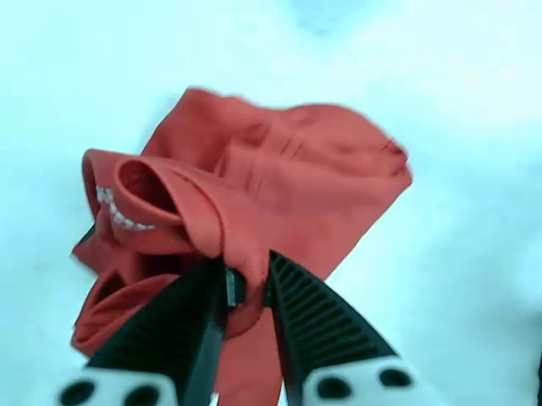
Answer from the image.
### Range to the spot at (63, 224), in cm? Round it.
22 centimetres, roughly.

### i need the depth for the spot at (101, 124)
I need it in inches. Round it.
Looks like 8 inches.

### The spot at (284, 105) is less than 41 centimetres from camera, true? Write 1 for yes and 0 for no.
1

